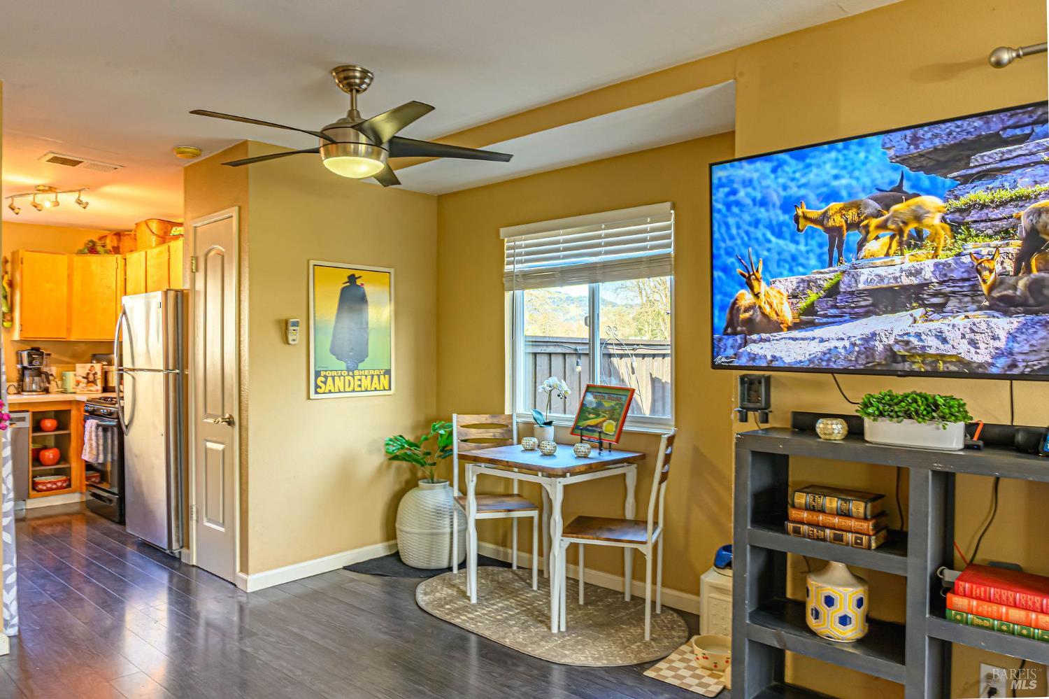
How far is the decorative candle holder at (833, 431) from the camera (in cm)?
224.6
